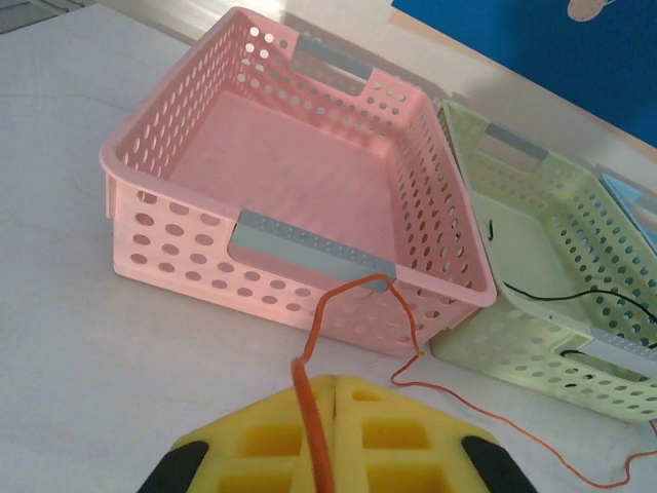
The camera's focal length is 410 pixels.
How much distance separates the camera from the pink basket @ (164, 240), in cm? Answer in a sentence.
In camera coordinates, the pink basket @ (164, 240) has a depth of 20.0 centimeters.
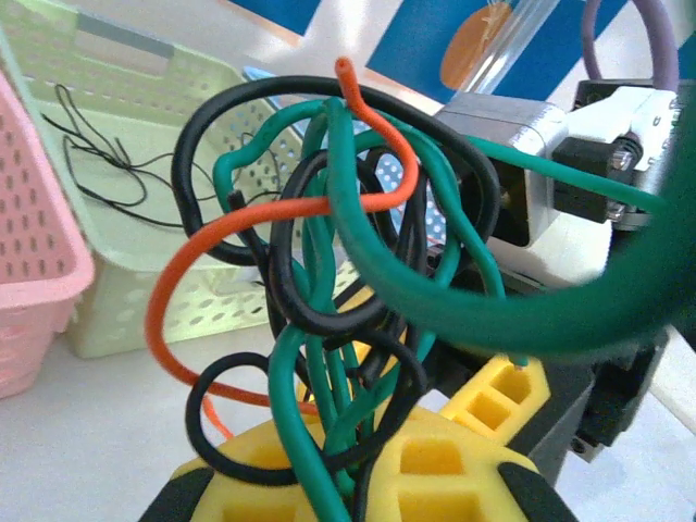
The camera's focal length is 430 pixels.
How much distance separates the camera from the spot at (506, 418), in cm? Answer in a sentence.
In camera coordinates, the spot at (506, 418) has a depth of 11.1 centimeters.
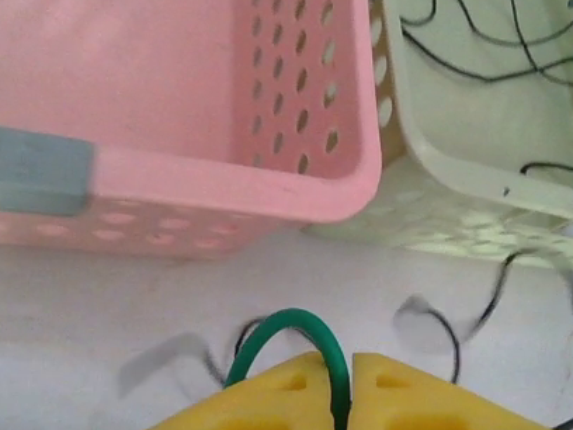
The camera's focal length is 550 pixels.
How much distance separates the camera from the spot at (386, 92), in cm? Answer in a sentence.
In camera coordinates, the spot at (386, 92) has a depth of 15.5 centimeters.
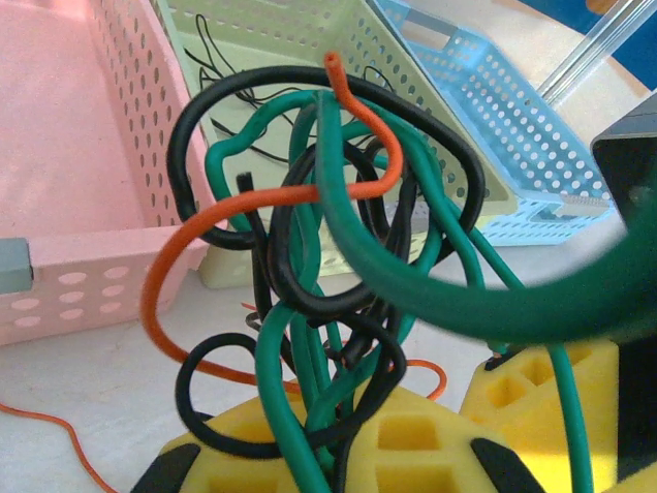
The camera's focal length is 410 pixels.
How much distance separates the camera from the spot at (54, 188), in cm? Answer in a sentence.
In camera coordinates, the spot at (54, 188) has a depth of 21.9 centimeters.
